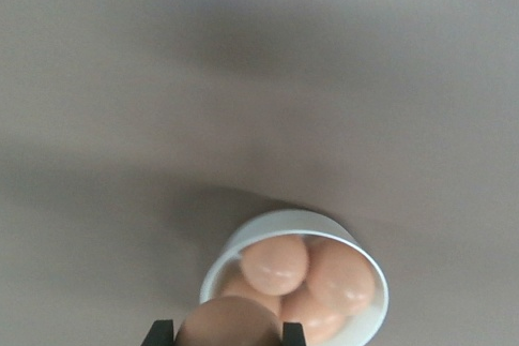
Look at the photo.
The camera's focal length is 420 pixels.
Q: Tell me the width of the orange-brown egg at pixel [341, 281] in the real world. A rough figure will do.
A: 4 cm
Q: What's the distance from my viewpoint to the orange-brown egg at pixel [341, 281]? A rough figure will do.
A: 25 cm
